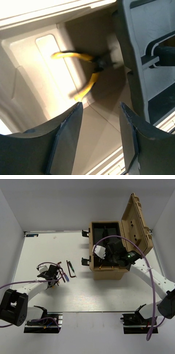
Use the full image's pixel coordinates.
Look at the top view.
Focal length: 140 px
**Question:** Still short of the toolbox at 26,76 after the jaws advance 6 cm straight ahead? Answer yes or no.
**Answer:** yes

**Question:** what sideways move puts the gripper in line with the toolbox at 26,76?
**Answer:** About 14.6 cm to the left, I think.

